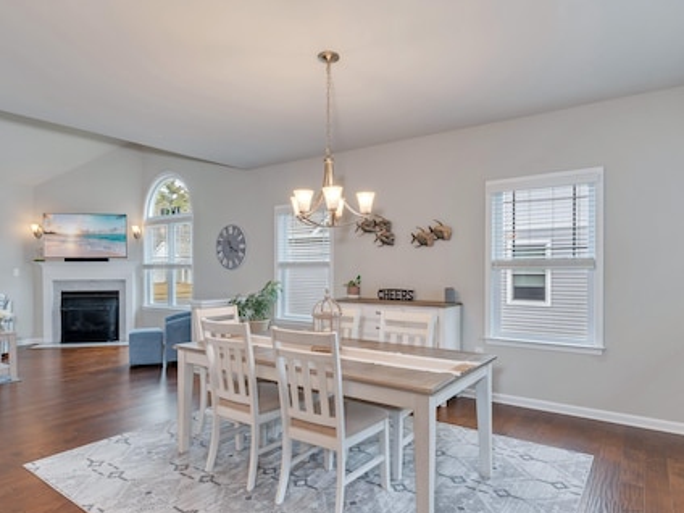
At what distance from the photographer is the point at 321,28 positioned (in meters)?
2.63

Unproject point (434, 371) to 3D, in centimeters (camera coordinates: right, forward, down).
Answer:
(52, 243, 65)

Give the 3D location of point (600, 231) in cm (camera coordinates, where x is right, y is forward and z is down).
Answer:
(222, 379, -21)

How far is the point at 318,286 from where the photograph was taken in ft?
18.7

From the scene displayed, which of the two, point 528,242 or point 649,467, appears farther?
point 528,242

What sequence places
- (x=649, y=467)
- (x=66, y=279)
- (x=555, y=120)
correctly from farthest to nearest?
(x=66, y=279) → (x=555, y=120) → (x=649, y=467)

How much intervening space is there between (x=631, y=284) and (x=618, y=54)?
181 centimetres

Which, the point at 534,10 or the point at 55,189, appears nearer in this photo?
the point at 534,10

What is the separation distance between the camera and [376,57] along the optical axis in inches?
118

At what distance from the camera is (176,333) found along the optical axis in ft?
18.7

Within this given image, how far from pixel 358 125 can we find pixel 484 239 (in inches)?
66.4

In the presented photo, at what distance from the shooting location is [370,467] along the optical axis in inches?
97.7

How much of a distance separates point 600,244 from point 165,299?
22.2ft

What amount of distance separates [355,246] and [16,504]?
384 cm

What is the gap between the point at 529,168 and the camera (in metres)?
4.13

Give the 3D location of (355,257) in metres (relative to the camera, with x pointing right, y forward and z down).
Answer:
(0.16, 5.29, 0.02)

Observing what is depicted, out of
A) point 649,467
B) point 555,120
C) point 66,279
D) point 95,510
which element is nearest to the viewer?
point 95,510

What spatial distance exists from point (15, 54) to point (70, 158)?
16.9ft

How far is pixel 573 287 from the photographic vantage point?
12.9 feet

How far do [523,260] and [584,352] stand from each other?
0.96 meters

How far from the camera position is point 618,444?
3.26m

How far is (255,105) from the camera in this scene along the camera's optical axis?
3862mm
